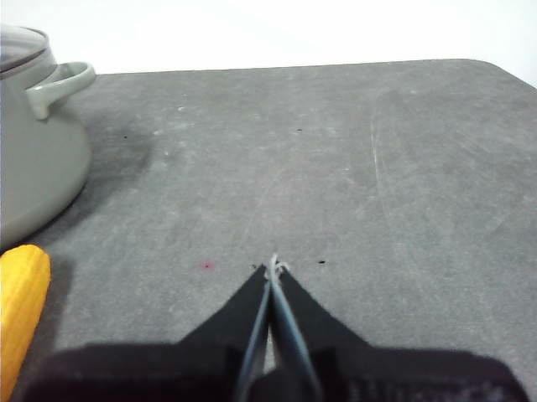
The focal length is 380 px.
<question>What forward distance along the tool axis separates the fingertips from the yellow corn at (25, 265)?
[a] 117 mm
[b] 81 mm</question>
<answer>[a] 117 mm</answer>
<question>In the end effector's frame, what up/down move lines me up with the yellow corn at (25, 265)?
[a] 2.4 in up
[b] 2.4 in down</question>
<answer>[b] 2.4 in down</answer>
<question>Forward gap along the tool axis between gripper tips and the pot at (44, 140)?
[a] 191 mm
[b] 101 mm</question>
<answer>[a] 191 mm</answer>
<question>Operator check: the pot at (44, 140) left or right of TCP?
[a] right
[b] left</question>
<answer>[b] left</answer>
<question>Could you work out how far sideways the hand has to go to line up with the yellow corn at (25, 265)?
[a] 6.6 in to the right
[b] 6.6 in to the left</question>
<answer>[b] 6.6 in to the left</answer>
